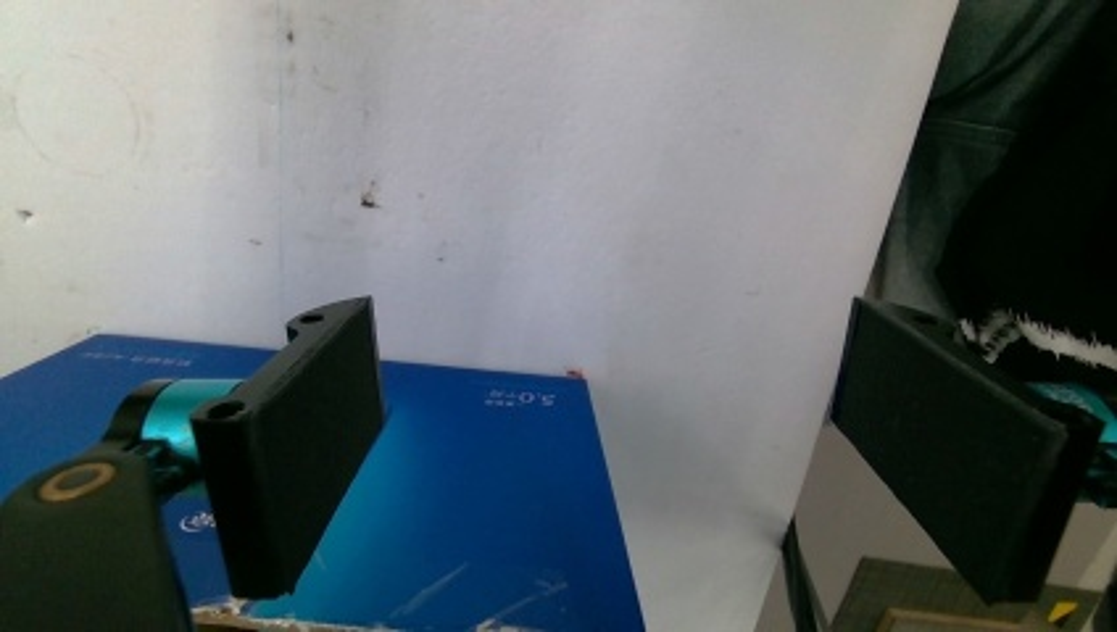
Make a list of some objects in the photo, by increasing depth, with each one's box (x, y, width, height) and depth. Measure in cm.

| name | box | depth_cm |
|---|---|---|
| blue box | [0, 334, 643, 295] | 19.8 |
| dark fabric | [938, 3, 179, 381] | 36.3 |
| dark fabric | [877, 0, 224, 316] | 38.3 |

